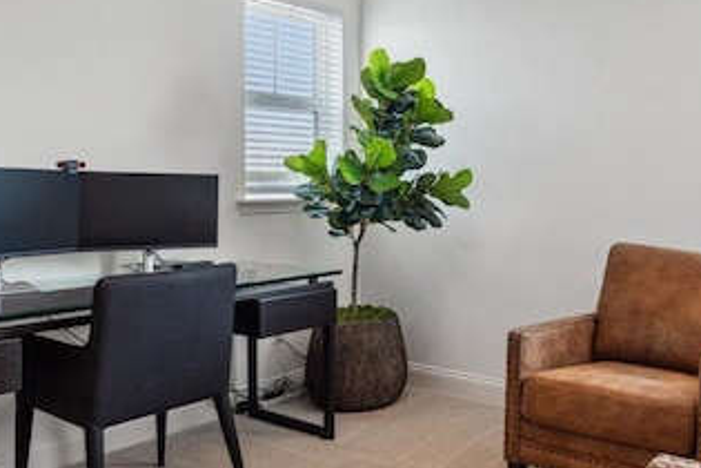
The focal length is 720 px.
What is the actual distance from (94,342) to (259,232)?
1.60m

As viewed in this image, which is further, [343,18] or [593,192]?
[343,18]

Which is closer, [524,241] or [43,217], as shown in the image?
[43,217]

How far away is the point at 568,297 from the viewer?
3.38 metres

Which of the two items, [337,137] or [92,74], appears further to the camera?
[337,137]

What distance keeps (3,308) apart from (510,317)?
2214 mm

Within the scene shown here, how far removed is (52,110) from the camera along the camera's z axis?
3.09m

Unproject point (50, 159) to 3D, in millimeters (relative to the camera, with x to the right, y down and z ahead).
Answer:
(-1172, -306, 3096)

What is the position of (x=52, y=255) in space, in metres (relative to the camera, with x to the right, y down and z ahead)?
(-1.13, 0.07, 3.03)

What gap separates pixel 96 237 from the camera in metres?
3.05

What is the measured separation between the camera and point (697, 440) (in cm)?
207

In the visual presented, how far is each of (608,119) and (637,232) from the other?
0.55 metres

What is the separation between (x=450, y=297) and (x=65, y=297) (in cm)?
194

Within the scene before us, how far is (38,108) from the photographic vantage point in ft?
10.0

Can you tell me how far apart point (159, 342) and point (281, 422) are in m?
1.23

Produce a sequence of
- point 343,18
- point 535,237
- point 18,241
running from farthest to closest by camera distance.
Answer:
point 343,18 > point 535,237 > point 18,241

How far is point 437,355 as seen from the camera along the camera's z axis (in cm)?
395

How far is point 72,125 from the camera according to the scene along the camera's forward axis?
315cm

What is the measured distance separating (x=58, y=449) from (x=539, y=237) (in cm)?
227

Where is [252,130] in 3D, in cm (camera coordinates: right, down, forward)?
(-49, -55, 386)

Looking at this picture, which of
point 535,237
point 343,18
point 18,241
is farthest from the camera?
point 343,18

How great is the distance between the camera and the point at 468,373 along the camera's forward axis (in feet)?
12.5

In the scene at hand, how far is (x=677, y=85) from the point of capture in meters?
2.94
